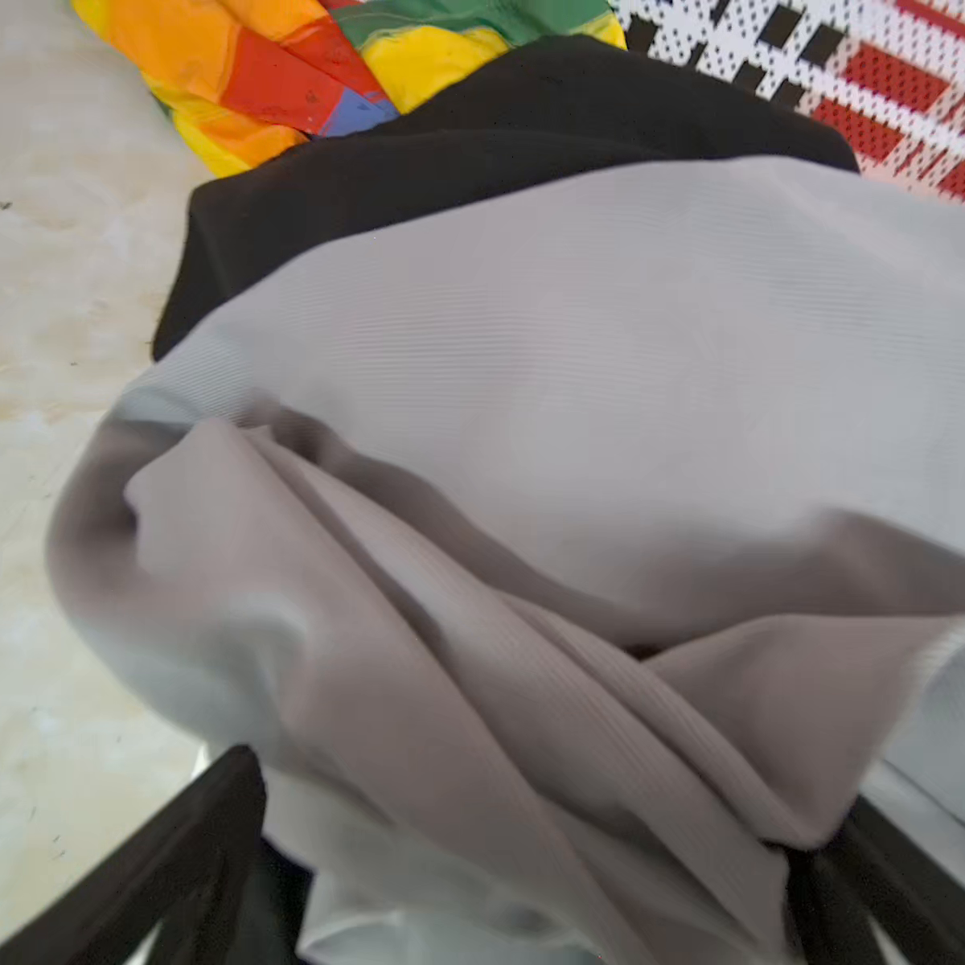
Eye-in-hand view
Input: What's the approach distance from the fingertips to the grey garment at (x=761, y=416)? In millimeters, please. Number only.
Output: 36
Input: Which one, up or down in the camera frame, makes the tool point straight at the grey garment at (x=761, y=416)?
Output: up
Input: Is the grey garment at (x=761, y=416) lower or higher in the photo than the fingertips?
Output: higher
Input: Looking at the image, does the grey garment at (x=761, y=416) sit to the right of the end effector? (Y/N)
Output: Y
